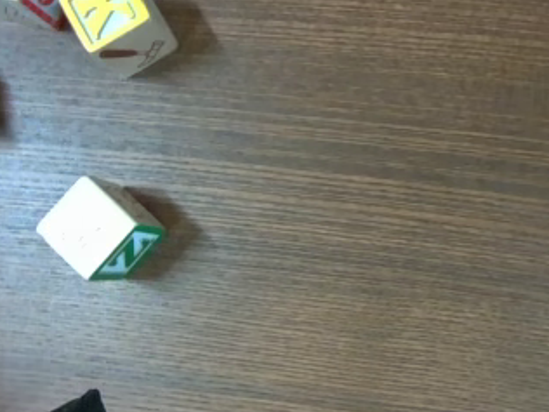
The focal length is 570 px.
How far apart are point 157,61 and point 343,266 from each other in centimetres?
12.7

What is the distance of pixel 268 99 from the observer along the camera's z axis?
0.258m

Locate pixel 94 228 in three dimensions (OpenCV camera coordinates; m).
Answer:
(-0.068, 0.009, 0.235)

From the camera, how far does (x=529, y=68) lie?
0.770ft

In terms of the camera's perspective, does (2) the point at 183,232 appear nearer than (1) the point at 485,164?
No

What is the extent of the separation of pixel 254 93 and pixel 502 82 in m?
0.111

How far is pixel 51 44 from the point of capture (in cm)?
28.5

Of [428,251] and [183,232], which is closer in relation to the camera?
[428,251]

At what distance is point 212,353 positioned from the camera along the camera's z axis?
249mm

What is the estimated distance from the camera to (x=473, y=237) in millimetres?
231

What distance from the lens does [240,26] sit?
0.873ft

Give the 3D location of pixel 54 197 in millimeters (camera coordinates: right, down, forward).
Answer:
(-96, -4, 274)

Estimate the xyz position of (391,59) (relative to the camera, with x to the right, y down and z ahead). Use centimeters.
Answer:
(5.3, -6.5, 24.9)

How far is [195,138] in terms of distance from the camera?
0.864ft

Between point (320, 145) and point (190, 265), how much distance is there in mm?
77

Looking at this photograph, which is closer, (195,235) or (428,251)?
(428,251)

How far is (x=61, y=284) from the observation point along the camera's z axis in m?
0.268

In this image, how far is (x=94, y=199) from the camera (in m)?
0.236

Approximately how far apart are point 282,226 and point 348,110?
0.059 meters

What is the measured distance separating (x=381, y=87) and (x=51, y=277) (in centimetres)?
16.8

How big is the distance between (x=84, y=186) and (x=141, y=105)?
5.2 centimetres
